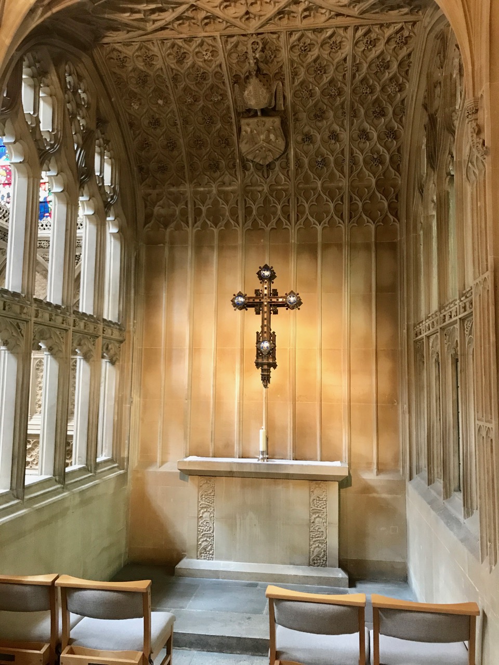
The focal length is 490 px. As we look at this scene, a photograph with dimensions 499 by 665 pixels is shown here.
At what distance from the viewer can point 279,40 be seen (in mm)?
5012

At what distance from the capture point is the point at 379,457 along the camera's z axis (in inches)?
228

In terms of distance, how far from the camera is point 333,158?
6.07 m

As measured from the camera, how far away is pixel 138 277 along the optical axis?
6.40 metres

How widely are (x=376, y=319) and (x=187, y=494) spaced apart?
3124 millimetres

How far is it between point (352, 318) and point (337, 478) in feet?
6.36

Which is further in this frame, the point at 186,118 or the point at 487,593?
the point at 186,118

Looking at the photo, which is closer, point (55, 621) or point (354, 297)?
point (55, 621)

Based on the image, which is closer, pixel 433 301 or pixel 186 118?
pixel 433 301

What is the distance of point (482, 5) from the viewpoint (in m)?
2.98

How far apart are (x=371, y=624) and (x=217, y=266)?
4224mm

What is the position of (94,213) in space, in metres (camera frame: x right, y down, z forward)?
(-1.75, -1.34, 5.51)

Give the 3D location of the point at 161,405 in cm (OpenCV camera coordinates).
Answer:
(-112, 93, 621)

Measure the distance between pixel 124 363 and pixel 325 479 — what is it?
2809mm

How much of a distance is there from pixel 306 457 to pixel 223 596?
180cm

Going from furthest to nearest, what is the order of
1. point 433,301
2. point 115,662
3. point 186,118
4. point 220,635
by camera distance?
point 186,118 → point 433,301 → point 220,635 → point 115,662

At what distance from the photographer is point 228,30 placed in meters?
4.91

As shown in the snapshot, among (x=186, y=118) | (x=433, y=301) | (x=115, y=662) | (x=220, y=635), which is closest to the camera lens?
(x=115, y=662)

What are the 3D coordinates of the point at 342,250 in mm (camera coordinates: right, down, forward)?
(1169, -1032, 6152)

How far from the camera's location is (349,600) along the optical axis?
2.56 meters

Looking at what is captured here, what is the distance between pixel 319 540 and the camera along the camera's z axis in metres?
5.38

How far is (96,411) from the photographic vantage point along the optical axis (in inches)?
209

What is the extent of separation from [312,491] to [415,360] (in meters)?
1.88
